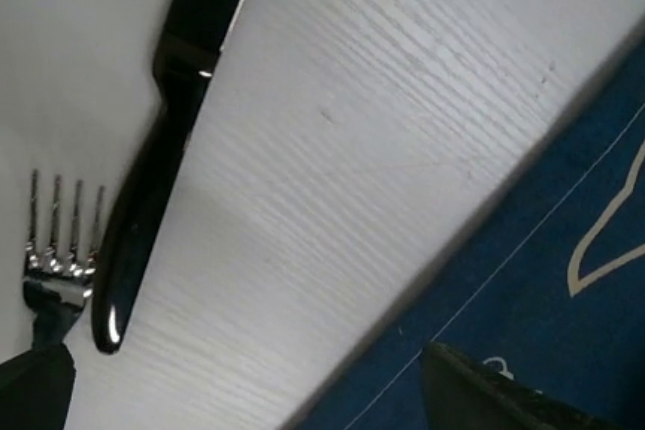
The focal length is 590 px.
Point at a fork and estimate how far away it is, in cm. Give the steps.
Position in the image: (58, 282)
Edges: (26, 258), (96, 265)
Apparent span = √((96 − 26)² + (265 − 258)²) = 70 px
Real span ≈ 2.4 cm
Depth = focal length × real span / apparent span = 590 × 2.4 / 70 = 20.2 cm
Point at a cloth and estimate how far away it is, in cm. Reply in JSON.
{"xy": [593, 290], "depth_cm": 24.3}
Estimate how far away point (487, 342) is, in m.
0.25
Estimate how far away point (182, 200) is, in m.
0.20
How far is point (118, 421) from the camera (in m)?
0.24
